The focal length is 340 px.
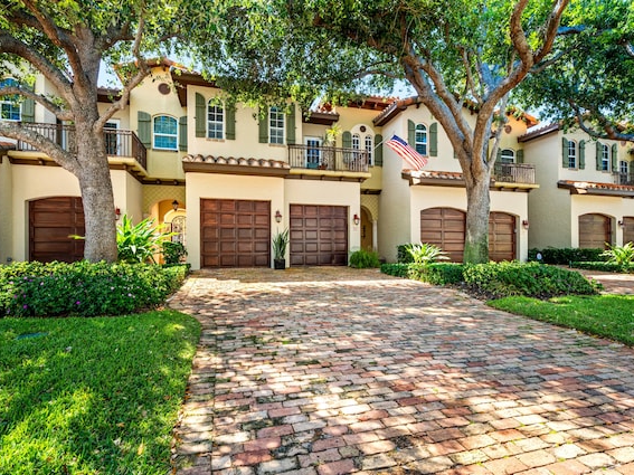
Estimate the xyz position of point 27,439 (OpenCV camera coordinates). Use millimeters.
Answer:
(-1914, 1337, 2247)

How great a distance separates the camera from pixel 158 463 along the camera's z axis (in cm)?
216

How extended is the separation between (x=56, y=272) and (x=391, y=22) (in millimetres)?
8842

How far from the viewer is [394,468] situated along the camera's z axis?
220cm

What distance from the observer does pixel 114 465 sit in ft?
6.89

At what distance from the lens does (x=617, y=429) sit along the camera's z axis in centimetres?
267

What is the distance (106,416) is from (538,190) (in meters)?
21.5

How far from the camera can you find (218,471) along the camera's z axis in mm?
2167

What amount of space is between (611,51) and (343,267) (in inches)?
448

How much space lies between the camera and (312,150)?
1548 cm

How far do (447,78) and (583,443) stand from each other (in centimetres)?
1143

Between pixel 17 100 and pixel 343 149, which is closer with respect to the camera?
pixel 17 100

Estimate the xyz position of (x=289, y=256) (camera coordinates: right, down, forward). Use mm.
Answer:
(-1192, 807, 14490)

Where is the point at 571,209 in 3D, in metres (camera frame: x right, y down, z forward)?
(12.75, -1.40, 17.05)

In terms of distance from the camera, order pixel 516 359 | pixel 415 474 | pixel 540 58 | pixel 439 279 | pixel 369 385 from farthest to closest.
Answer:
pixel 439 279
pixel 540 58
pixel 516 359
pixel 369 385
pixel 415 474

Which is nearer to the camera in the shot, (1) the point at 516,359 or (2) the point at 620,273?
(1) the point at 516,359

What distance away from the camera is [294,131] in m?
14.4

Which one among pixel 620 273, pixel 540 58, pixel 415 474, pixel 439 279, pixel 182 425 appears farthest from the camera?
pixel 620 273

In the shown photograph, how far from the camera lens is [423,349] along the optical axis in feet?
14.6

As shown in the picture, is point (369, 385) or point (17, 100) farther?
point (17, 100)

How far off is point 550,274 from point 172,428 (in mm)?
9010

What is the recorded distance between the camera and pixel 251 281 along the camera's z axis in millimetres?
10090

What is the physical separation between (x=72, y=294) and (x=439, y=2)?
9.37 meters
